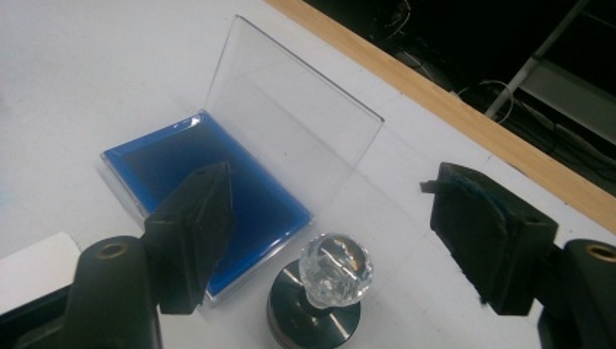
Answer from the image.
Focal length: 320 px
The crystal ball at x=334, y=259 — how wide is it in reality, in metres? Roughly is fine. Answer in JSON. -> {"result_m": 0.03}
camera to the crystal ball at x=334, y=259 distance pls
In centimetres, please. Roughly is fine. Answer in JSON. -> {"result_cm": 14}
